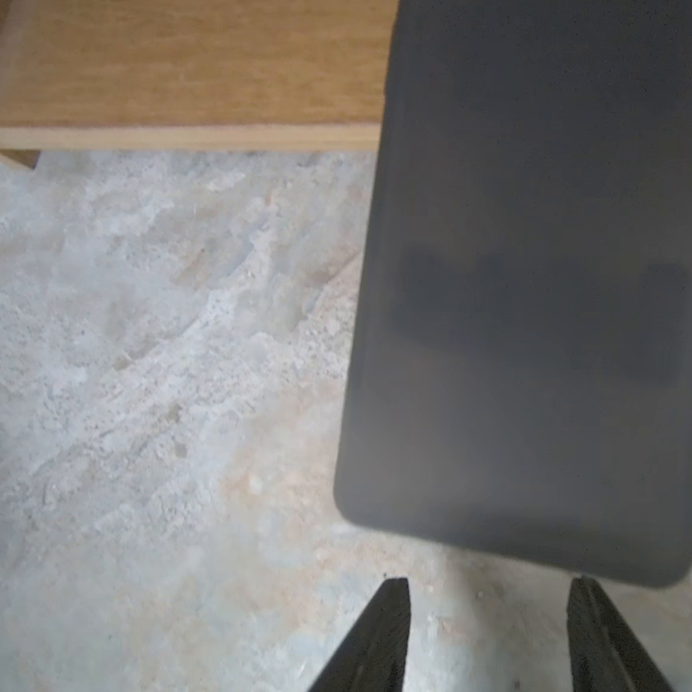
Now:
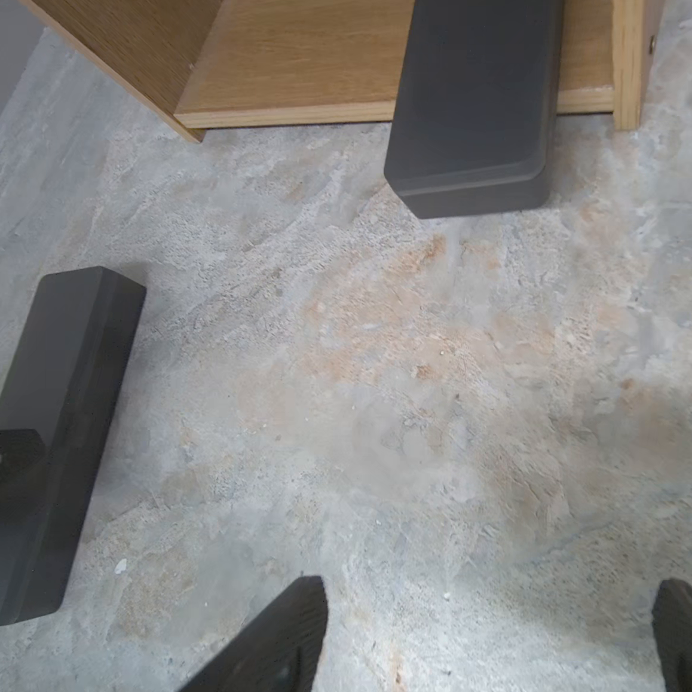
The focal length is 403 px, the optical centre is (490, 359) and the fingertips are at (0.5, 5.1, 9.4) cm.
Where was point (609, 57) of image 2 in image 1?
out of view
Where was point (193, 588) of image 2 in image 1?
out of view
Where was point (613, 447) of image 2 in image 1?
out of view
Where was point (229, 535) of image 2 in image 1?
out of view
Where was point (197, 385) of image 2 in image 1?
[56, 610]
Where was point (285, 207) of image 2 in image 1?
[180, 294]
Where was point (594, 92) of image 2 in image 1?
out of view
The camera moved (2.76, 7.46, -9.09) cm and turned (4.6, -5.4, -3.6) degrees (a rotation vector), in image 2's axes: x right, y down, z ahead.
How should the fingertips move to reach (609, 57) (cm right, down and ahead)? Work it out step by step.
Match in image 1: out of view, so can't triangulate
Depth by eye ≈ 18.5 cm
Right of the camera ≈ 5.5 cm
Down from the camera ≈ -13.0 cm
Offset = (right, down, depth) - fingertips = (5.5, -13.0, 18.5) - (0.5, 5.1, 9.4) = (5.0, -18.1, 9.1) cm
Between the fingers? no
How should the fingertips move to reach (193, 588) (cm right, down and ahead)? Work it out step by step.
Match in image 1: out of view, so can't triangulate
Depth by eye ≈ 20.9 cm
Right of the camera ≈ -15.5 cm
Down from the camera ≈ 11.1 cm
Offset = (right, down, depth) - fingertips = (-15.5, 11.1, 20.9) - (0.5, 5.1, 9.4) = (-16.0, 6.0, 11.5) cm
Between the fingers? no
